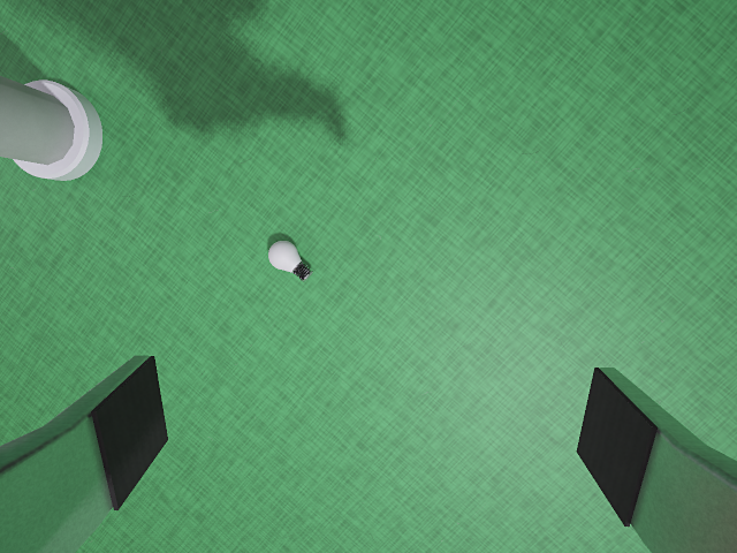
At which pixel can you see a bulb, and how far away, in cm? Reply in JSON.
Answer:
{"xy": [288, 259], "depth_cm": 36.3}

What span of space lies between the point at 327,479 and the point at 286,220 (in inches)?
10.29

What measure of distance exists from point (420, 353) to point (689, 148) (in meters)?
0.289

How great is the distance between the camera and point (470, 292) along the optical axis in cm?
37.3

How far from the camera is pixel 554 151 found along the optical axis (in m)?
0.353

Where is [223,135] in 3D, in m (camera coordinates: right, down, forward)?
(-0.136, -0.133, 0.382)

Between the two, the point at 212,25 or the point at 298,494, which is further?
the point at 298,494

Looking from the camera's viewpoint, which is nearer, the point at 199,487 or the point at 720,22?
the point at 720,22

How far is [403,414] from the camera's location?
39.2cm

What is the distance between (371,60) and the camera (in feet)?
1.184

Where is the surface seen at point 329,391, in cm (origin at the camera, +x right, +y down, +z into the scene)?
(-3.8, 11.3, 39.7)

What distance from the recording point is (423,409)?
0.389m

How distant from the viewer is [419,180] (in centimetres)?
36.7

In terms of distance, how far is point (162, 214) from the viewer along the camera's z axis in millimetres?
396

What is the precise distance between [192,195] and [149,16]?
168 mm

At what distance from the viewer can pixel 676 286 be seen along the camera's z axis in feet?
1.162
